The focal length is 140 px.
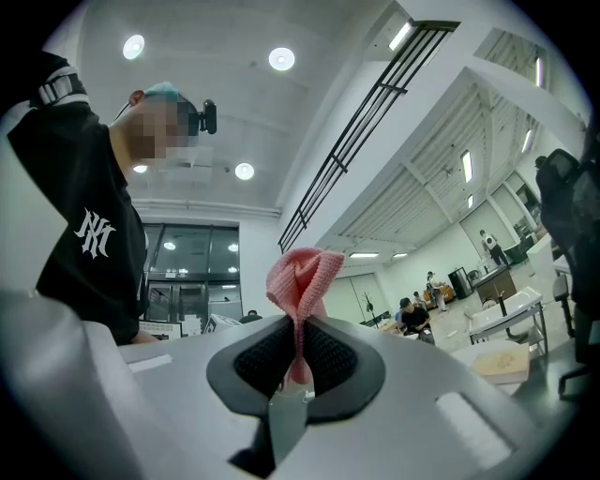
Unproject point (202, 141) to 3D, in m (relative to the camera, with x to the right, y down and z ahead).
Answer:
(-2.521, -2.709, 2.824)

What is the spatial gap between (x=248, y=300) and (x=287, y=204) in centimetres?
313.9

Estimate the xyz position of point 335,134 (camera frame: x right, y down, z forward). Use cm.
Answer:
(80.4, -241.5, 262.5)

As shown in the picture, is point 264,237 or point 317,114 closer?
point 317,114

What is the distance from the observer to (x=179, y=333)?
100.5cm

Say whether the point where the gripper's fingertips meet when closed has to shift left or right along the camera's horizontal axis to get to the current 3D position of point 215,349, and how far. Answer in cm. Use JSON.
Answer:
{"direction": "left", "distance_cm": 3.2}

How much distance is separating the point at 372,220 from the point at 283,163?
3070mm

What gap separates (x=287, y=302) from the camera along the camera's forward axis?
99 mm

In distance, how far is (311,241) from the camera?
2.902 metres

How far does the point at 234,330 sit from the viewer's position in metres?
0.073

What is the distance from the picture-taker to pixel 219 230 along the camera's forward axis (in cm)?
424.6

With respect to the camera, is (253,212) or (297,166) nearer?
(297,166)

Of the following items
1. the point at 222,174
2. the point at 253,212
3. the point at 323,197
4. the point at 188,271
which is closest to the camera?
the point at 323,197

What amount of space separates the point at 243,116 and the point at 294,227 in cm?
320.2

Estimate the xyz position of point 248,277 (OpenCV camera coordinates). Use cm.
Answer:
(-137.5, 92.0, 374.2)

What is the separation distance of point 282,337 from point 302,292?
0.036 meters

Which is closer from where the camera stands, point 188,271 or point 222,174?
point 188,271

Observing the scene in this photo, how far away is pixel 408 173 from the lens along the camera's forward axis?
1.951 metres

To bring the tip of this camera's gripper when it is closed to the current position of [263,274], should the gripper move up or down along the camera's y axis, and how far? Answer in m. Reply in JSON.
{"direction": "down", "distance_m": 0.825}

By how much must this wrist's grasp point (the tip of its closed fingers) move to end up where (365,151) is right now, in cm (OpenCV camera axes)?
(97.5, -140.1, 163.4)

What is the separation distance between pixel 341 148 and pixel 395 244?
3959 millimetres

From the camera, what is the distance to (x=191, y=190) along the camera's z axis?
12.318ft

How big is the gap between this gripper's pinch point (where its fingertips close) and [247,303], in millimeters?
3817

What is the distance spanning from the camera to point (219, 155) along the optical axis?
3.297 metres

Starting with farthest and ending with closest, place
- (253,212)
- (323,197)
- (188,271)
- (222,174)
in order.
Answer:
(253,212)
(222,174)
(188,271)
(323,197)

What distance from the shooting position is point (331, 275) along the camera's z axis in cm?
10.1

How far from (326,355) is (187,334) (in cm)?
413.5
